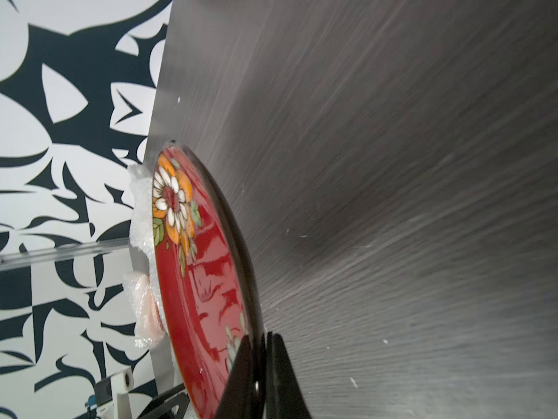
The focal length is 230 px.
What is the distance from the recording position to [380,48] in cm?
13.1

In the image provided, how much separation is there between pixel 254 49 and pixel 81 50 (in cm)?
36.9

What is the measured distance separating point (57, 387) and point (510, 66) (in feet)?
3.915

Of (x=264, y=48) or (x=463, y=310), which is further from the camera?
(x=264, y=48)

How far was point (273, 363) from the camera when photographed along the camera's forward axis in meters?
0.077

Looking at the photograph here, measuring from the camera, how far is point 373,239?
14.5cm

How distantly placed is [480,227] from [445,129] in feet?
0.144

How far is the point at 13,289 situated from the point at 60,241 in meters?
0.189

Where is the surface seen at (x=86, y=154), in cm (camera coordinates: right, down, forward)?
(-47.2, -12.6, 55.1)

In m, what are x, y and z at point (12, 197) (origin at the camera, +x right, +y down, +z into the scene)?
(-0.690, -0.029, 0.570)

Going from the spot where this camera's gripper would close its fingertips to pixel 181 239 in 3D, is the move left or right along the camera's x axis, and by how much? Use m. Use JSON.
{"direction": "left", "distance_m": 0.066}

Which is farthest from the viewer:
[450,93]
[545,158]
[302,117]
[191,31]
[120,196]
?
[120,196]

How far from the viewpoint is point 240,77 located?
24.2 centimetres

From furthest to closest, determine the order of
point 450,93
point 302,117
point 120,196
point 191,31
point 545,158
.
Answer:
point 120,196 > point 191,31 > point 302,117 > point 450,93 > point 545,158

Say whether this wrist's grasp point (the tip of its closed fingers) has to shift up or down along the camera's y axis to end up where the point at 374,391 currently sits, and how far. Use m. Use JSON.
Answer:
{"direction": "down", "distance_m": 0.058}

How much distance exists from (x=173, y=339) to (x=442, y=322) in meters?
0.183

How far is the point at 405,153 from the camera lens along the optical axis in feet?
0.415

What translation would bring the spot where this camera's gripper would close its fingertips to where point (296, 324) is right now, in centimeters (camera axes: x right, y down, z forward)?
(1.9, 4.4, 11.5)

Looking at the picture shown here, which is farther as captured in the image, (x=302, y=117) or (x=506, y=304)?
(x=302, y=117)

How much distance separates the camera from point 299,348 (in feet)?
0.689

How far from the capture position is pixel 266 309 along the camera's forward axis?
24.6 centimetres

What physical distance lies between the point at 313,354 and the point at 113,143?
0.623 meters

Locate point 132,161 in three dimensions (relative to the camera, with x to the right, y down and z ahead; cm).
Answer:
(-40.1, -12.2, 62.0)

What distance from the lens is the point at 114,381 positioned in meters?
0.364

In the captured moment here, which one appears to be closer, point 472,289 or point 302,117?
point 472,289

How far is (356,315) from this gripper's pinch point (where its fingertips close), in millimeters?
86

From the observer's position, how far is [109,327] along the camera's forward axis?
2.716 feet
